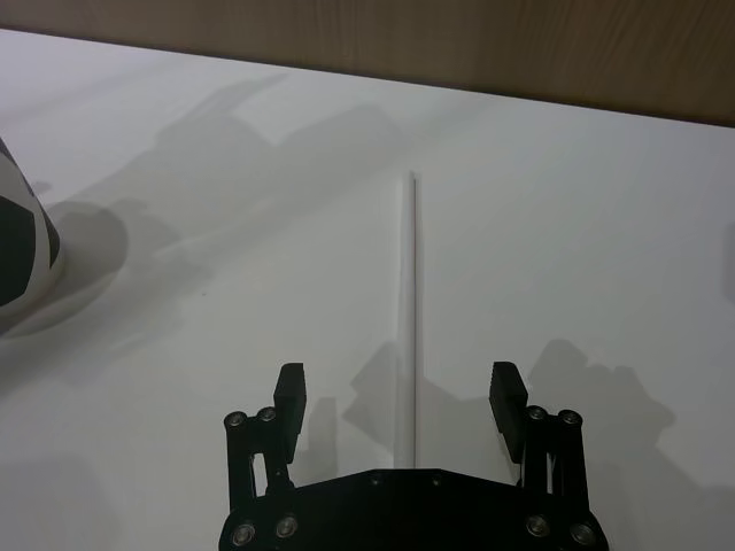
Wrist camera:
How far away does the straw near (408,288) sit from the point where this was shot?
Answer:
Depth: 241 mm.
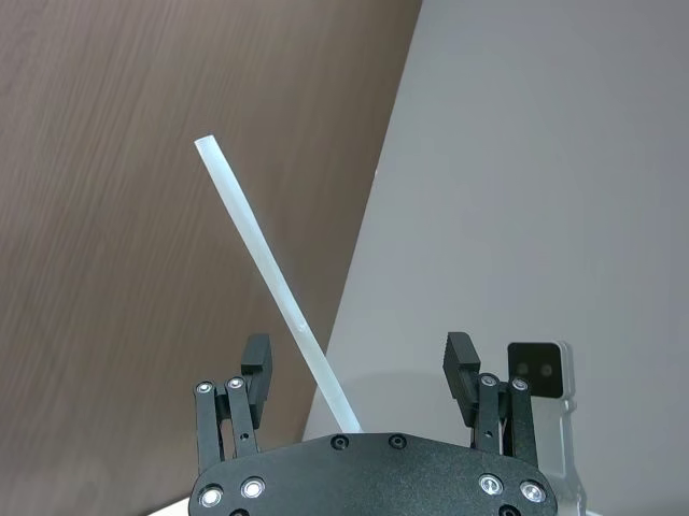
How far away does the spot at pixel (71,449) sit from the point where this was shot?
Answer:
Depth: 424 mm.
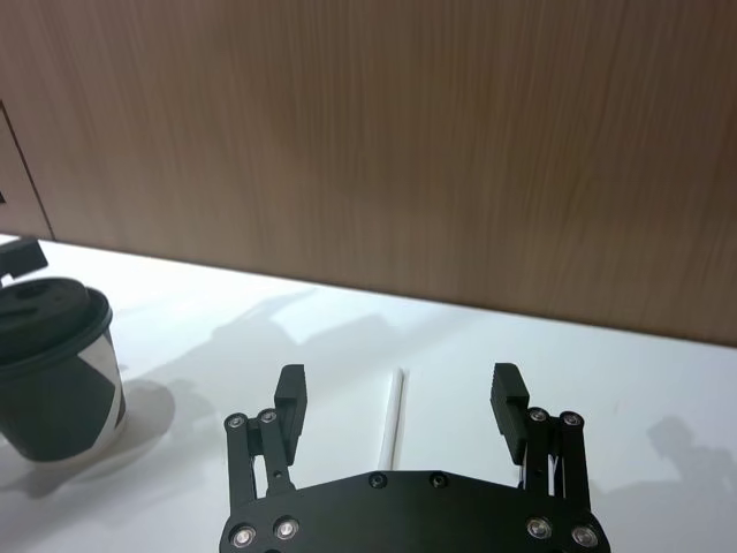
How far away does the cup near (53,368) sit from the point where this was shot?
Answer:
Depth: 249 mm.
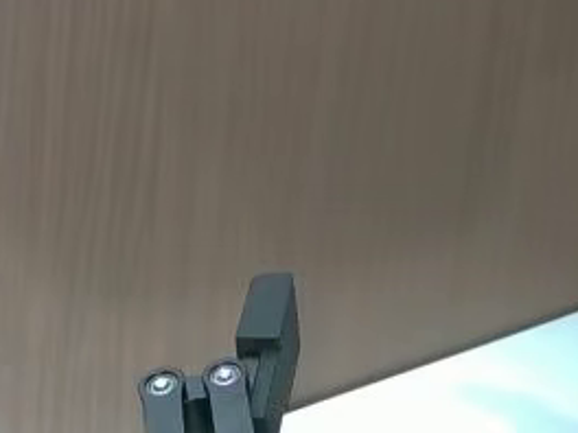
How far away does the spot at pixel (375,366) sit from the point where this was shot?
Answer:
Depth: 665 mm.
